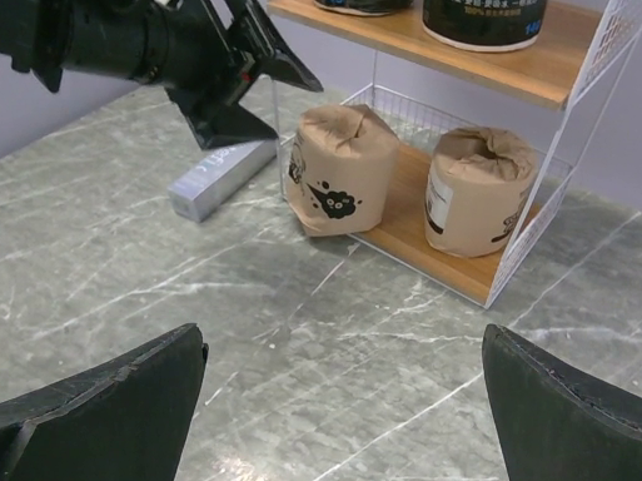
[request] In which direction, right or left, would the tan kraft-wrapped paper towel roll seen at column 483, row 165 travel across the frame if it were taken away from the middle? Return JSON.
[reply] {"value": "right"}
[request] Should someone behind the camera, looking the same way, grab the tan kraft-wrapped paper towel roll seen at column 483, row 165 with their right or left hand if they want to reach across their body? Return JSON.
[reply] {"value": "left"}
